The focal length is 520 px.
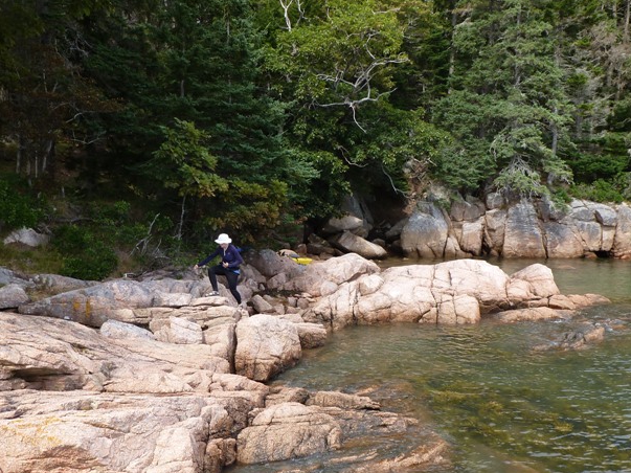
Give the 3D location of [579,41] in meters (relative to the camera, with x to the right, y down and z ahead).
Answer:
(18.11, -13.38, 35.49)

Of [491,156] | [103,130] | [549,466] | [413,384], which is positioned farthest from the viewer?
[491,156]

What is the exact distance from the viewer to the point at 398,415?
964cm

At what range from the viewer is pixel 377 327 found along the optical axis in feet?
55.6

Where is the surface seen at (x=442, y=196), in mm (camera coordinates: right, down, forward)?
(7897, -2496, 32142)

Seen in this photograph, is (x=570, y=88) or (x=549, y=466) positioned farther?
(x=570, y=88)

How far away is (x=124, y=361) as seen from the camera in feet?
31.5

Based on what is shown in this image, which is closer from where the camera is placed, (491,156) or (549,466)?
(549,466)

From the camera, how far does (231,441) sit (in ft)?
26.3

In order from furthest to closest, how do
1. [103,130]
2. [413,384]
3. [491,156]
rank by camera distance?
1. [491,156]
2. [103,130]
3. [413,384]

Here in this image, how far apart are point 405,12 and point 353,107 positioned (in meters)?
11.3

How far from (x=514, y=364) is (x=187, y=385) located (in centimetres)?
814

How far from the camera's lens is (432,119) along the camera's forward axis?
34.1 metres

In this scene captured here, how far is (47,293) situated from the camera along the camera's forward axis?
1308 cm

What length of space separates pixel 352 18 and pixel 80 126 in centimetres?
1280

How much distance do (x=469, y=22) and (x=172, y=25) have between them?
21.7 m

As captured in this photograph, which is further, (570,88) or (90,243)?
(570,88)

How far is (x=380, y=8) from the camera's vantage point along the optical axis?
3035cm

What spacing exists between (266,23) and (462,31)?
1394 cm

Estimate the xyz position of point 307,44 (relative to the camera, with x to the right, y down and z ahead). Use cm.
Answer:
(-37, -871, 2373)

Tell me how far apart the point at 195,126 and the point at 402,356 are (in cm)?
1087

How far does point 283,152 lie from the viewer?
19.7 m

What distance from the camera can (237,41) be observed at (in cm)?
1904
